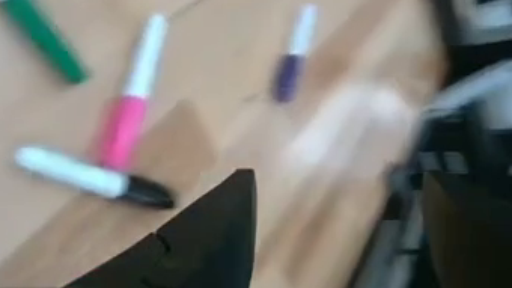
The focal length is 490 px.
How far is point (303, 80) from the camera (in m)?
0.395
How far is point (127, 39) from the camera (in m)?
0.259
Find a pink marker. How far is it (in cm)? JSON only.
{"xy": [121, 136], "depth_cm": 24.1}
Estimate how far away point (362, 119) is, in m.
0.474
